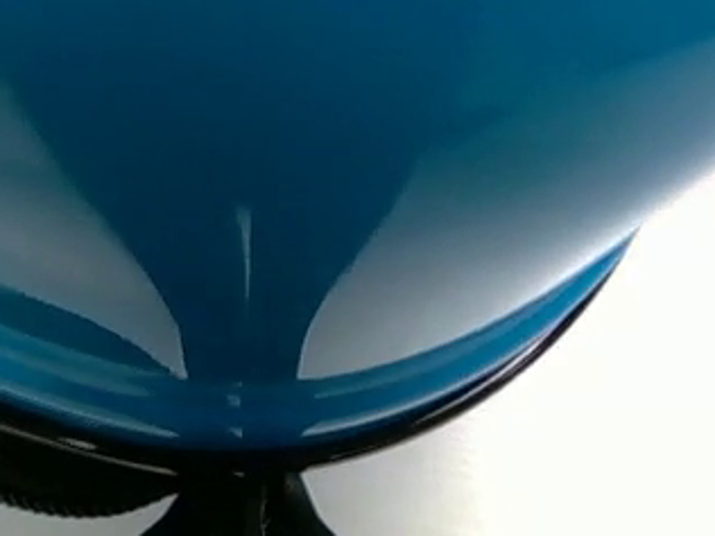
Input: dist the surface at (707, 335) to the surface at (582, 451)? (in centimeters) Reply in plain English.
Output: The straight-line distance between the surface at (707, 335) and the surface at (582, 451) is 4.7 centimeters.
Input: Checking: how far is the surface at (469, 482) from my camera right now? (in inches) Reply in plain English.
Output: The distance from the camera to the surface at (469, 482) is 9.2 inches.
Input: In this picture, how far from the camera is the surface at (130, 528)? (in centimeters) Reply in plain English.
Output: The depth of the surface at (130, 528) is 23.0 centimeters.
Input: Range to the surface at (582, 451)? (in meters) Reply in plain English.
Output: Looking through the camera, the surface at (582, 451) is about 0.237 meters away.
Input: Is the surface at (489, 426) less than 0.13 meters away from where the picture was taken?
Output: no
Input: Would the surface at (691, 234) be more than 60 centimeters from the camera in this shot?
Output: no
